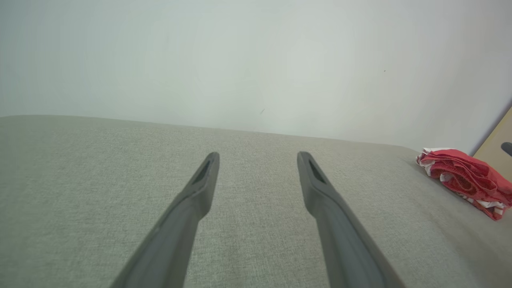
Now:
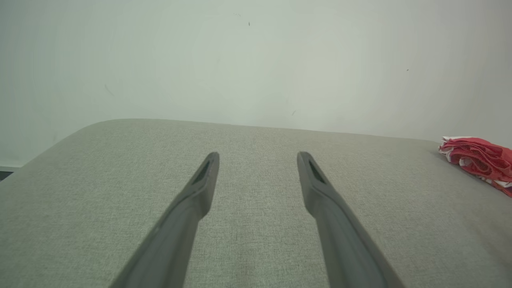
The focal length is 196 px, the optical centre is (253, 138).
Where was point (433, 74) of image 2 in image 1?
[408, 77]
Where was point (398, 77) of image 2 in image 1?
[375, 78]
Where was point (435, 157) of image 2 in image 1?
[412, 169]
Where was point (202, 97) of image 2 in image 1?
[147, 88]
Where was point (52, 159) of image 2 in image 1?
out of view
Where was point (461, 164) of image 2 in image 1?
[442, 179]
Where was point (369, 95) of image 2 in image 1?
[343, 96]
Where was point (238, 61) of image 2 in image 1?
[194, 45]
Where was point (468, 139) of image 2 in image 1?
[449, 152]
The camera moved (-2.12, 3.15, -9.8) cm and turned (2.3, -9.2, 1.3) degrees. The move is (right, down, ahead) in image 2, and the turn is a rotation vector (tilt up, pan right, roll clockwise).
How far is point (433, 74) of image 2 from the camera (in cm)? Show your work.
Same point in image 1: (408, 77)
Lens distortion: too large to triangulate
Depth by eye ≈ 62.2 cm
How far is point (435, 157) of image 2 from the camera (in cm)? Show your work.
Same point in image 1: (412, 169)
Lens distortion: too large to triangulate
Depth by eye ≈ 45.3 cm
